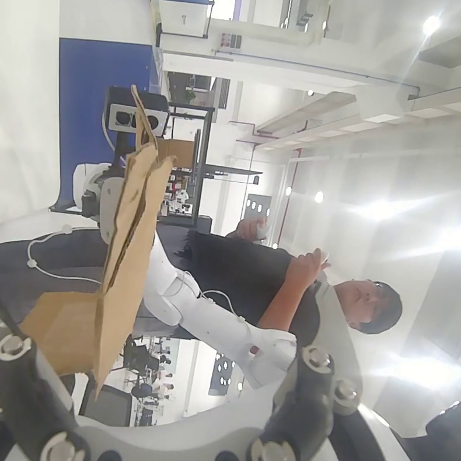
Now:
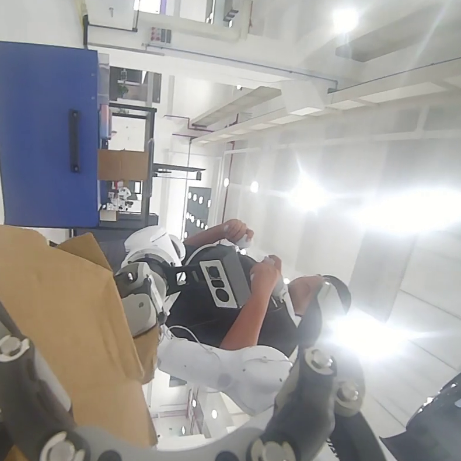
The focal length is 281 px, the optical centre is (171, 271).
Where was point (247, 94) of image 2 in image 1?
[318, 100]
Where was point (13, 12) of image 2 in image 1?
[92, 21]
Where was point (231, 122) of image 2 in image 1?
[300, 129]
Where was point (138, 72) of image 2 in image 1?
[207, 78]
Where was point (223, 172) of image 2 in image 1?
[286, 180]
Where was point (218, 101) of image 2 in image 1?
[287, 107]
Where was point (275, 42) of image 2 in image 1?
[352, 46]
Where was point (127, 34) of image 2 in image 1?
[198, 40]
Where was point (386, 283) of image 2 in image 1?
out of view
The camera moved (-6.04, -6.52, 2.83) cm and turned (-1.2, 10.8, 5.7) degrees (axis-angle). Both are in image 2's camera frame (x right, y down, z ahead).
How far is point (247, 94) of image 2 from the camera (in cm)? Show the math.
Same point in image 1: (318, 100)
Lens distortion: too large to triangulate
Estimated depth ≈ 636.1 cm
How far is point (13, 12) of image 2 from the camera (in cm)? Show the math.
Same point in image 1: (92, 21)
Lens distortion: too large to triangulate
Estimated depth ≈ 216.9 cm
